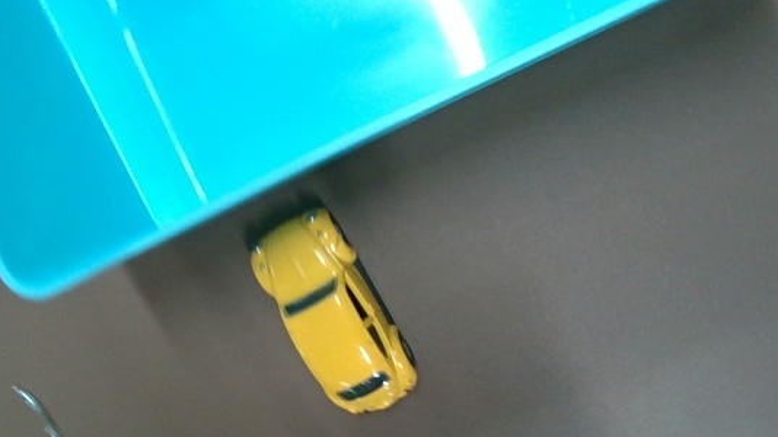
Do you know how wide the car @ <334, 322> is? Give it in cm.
5.0 centimeters

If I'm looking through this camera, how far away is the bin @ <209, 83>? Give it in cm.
27.7 centimeters

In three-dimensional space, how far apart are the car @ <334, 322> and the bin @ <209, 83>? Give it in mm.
134 millimeters

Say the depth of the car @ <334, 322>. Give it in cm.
26.5 centimeters

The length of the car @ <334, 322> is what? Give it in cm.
10.8 centimeters

